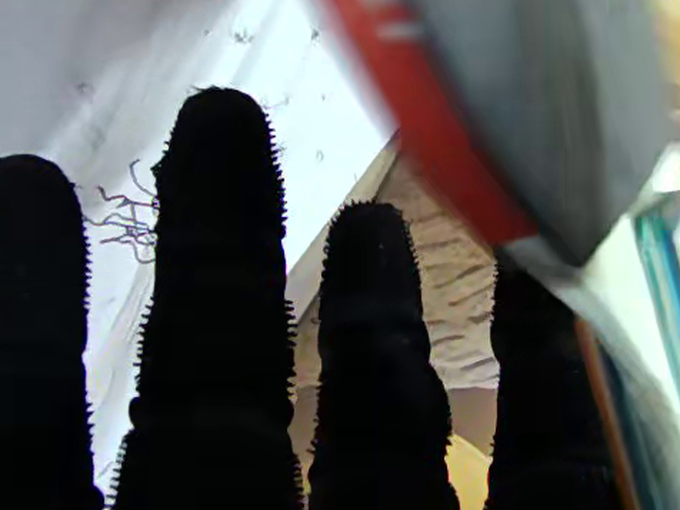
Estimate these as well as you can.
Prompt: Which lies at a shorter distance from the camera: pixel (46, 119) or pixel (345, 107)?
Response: pixel (46, 119)

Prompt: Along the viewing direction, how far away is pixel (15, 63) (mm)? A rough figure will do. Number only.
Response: 158

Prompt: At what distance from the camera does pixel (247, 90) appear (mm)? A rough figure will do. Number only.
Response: 246

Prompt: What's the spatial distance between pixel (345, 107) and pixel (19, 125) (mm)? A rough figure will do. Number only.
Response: 173

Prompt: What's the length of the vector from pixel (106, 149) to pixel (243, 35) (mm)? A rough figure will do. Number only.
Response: 53

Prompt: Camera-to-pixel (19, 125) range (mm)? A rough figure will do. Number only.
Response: 171

